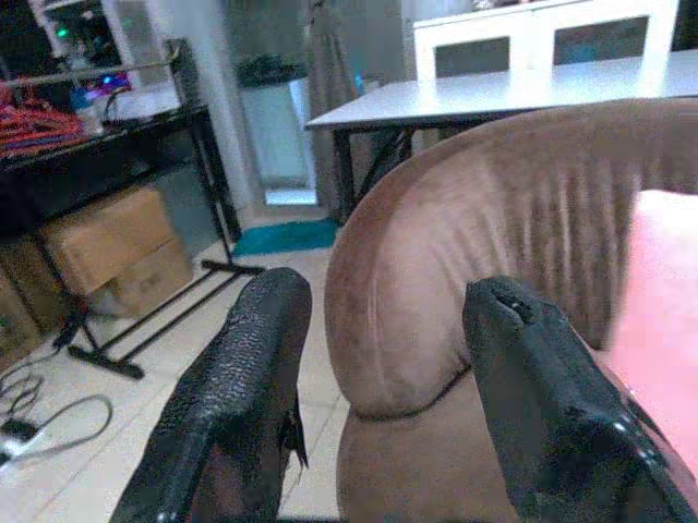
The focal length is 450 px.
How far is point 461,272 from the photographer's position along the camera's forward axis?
0.671m

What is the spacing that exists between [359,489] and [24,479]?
102.7 cm

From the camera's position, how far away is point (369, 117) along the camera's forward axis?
0.958 metres

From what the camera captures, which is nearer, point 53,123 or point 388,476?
point 388,476

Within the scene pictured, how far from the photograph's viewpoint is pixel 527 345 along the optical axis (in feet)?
0.231

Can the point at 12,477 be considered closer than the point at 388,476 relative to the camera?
No

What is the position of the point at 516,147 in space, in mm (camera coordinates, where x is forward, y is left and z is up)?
(711, -258, 184)

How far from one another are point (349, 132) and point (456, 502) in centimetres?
77.7

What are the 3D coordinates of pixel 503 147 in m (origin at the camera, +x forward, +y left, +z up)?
(0.714, -0.238, 0.185)

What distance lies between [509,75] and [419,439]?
3.426 feet

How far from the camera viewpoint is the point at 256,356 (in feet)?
0.213

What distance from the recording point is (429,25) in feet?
4.610

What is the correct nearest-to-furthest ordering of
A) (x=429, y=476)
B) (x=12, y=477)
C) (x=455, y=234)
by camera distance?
(x=429, y=476)
(x=455, y=234)
(x=12, y=477)

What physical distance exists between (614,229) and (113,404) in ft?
4.469

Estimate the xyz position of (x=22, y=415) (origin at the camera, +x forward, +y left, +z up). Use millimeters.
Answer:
(1315, 997, -459)

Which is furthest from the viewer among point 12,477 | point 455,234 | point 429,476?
point 12,477

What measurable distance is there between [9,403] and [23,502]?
0.443 m

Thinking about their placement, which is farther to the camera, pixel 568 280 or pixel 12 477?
pixel 12 477

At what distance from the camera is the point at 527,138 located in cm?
71.3

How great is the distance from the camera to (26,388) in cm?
141.8

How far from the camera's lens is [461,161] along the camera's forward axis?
708 mm

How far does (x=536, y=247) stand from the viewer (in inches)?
27.44

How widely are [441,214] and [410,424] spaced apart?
31.1cm
